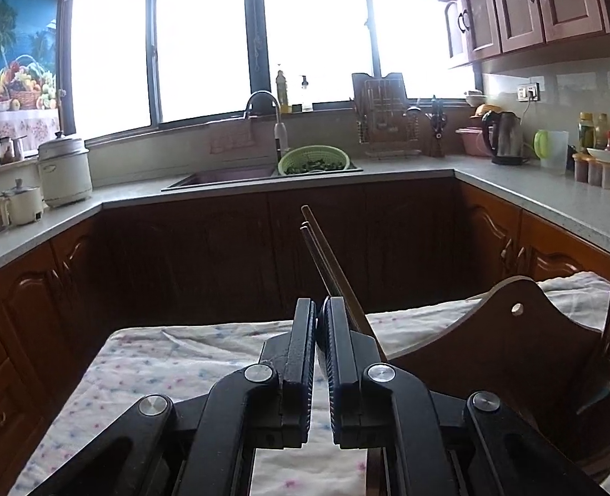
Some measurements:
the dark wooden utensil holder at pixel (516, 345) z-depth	14.6 cm
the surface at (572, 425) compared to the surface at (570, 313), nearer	The surface at (572, 425)
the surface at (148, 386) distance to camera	34.6 cm
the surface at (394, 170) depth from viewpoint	123.4 cm
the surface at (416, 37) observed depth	167.0 cm
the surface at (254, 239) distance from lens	129.2 cm
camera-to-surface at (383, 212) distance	125.0 cm
